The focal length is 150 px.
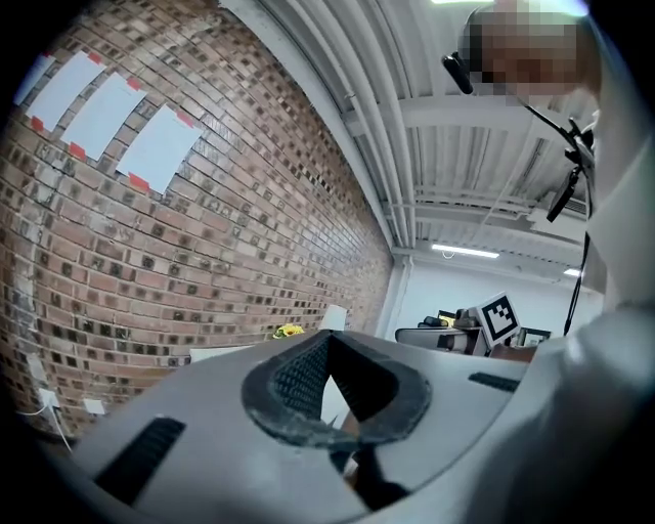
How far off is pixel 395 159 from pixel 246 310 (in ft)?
6.292

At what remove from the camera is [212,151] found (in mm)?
471

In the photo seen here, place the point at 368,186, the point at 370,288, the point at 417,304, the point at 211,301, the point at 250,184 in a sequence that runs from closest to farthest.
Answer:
the point at 211,301, the point at 250,184, the point at 368,186, the point at 370,288, the point at 417,304

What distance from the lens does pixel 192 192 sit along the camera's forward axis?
1.501 feet

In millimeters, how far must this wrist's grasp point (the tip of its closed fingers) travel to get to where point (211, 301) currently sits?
731

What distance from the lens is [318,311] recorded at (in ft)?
4.398

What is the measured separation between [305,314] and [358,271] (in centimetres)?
100.7

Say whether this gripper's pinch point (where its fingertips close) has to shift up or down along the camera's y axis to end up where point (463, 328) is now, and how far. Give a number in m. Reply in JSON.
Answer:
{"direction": "down", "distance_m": 0.063}

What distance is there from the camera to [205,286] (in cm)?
55.8

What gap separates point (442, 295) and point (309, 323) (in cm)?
343.1

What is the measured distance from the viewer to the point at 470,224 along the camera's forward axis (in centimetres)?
182.1

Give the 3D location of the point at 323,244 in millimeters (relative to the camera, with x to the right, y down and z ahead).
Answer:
(-30, -97, 1236)

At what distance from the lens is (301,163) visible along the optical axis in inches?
34.81

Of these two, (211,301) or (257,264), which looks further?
(257,264)

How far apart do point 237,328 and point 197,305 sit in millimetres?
263

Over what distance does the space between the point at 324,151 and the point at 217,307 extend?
1225mm

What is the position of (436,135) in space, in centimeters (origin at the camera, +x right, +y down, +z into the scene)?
(115.9, -128.6, 118.2)

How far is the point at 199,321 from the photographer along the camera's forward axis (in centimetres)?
54.0

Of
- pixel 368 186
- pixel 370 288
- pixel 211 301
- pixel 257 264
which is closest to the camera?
pixel 211 301

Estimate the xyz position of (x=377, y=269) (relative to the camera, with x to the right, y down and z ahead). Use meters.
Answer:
(0.882, 0.243, 2.666)

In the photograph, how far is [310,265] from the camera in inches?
44.79

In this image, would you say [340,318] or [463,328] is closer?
[463,328]

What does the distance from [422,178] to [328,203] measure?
1594mm

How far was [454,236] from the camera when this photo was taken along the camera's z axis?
281.3cm

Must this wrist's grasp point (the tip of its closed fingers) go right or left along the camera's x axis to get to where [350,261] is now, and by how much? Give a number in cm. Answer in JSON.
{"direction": "right", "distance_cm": 24.7}

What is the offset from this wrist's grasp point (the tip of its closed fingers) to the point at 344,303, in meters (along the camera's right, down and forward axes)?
(0.189, 0.505, 1.649)

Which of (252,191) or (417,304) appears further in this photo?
(417,304)
